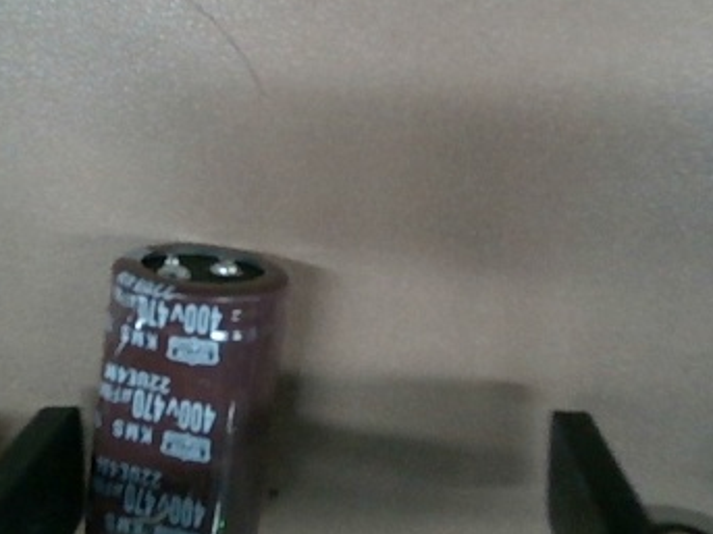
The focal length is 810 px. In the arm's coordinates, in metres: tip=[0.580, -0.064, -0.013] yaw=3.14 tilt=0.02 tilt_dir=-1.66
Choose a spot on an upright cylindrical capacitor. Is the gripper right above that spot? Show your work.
Upright cylindrical capacitor: pixel (179, 437)
Spot straight below the gripper: (315, 456)
Gap right in the image ≈ -0.019 m
Gap up in the image ≈ 0.020 m
Image right, in the arm's axes = (cos(yaw), sin(yaw)) = (cos(3.14), sin(3.14)) = (-1.000, 0.002)
Image up, in the arm's axes = (-sin(yaw), cos(yaw)) = (-0.002, -1.000)
Move = gap right × image right + gap up × image up = -0.019 × (-1.000, 0.002) + 0.020 × (-0.002, -1.000) = (0.019, -0.020) m
Target = tip + move = (0.580, -0.064) + (0.019, -0.020) = (0.599, -0.084) m
Distance to move = √(0.019² + (-0.020)²) = 0.028 m
Lined up (within 0.02 m)? 0.028 ≥ 0.02, so no
